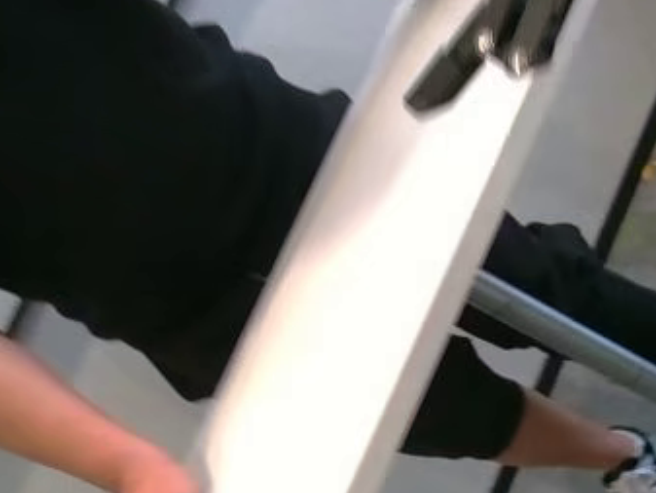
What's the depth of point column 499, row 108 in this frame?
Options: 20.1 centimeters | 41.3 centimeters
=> 41.3 centimeters
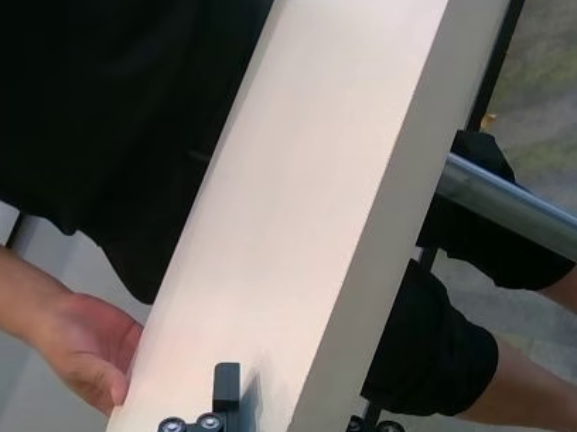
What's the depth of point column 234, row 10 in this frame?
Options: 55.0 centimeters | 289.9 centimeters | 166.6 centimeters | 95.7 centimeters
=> 55.0 centimeters
